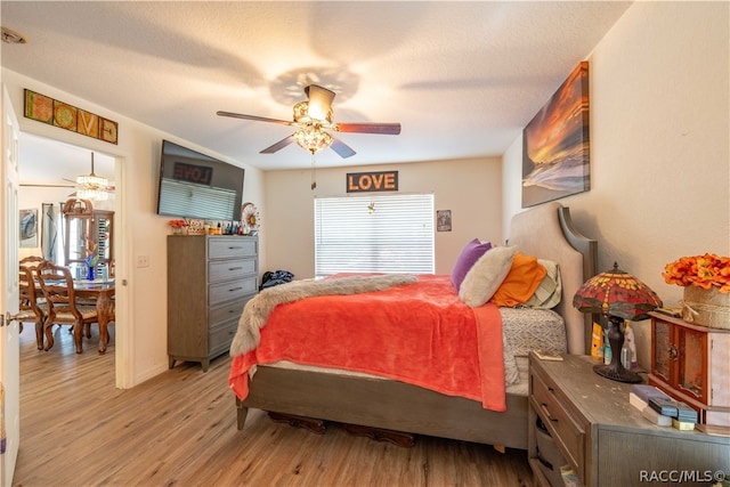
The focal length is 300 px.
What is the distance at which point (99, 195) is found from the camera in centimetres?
464

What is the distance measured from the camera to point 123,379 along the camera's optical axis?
2.73 meters

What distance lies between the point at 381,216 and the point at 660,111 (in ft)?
11.4

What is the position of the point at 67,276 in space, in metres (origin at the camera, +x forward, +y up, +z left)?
(3.47, -0.38, 3.43)

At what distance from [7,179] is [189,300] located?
74.2 inches

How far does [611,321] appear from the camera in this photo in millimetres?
1313

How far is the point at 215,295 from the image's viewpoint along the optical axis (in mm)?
3209

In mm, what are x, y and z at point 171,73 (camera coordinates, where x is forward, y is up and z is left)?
(2041, 1153, 1311)

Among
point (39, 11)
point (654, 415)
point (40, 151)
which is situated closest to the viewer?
point (654, 415)

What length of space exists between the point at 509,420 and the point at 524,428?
0.09 m

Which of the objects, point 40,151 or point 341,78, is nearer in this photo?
point 341,78

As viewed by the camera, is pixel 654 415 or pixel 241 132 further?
pixel 241 132

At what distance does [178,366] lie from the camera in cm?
321

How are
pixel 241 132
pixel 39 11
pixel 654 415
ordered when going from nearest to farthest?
1. pixel 654 415
2. pixel 39 11
3. pixel 241 132

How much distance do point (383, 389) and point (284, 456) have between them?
746mm

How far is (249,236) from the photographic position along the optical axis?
3.78 m

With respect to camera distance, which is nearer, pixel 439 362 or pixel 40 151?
pixel 439 362

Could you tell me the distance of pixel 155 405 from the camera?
2.45 metres

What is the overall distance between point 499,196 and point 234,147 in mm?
3523

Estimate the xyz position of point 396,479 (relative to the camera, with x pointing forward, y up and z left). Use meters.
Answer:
(1.67, -1.31, -0.17)

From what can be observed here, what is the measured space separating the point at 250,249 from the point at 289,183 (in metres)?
1.55

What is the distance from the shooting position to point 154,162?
309 centimetres

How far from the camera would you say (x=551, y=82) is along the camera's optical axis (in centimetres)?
219
